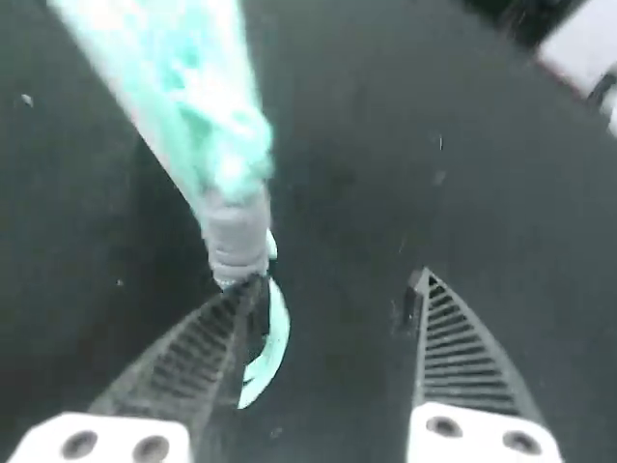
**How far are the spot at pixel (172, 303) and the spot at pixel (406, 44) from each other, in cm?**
approximately 30.2cm

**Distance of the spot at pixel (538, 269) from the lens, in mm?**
approximately 331mm

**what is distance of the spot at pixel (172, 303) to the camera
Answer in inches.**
approximately 9.5in

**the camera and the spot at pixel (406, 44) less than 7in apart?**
no

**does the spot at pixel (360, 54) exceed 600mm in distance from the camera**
no

